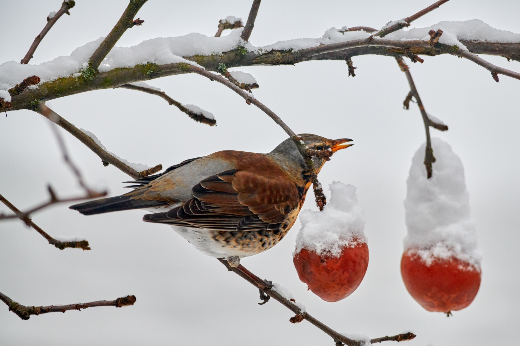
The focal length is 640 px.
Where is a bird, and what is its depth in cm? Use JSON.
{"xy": [227, 197], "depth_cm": 56.4}
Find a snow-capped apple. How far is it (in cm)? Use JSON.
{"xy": [440, 234], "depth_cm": 50.4}
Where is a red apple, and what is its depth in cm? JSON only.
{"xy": [440, 282], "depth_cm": 49.6}
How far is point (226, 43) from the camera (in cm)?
52.7
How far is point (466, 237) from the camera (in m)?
0.501
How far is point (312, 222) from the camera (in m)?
0.479
